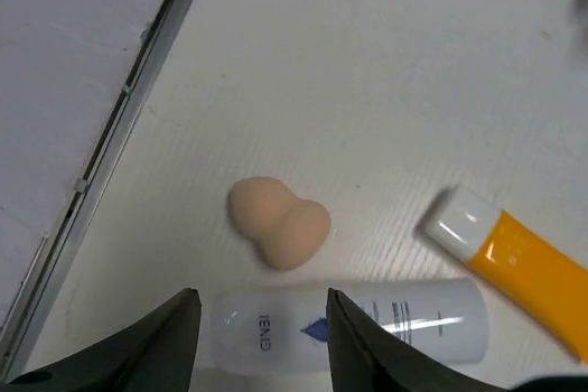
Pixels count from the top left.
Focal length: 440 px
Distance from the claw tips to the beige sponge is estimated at 71 mm.
